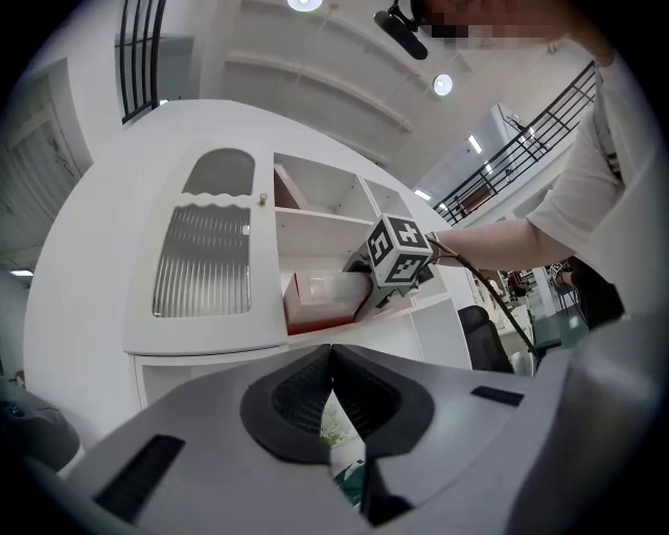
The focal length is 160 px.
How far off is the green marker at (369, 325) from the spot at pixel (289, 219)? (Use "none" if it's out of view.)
none

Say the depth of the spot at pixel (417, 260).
18.6 centimeters

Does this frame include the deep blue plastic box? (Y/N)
N

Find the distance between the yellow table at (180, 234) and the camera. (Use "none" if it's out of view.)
none

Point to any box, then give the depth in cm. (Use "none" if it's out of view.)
(322, 298), 24.0 centimeters

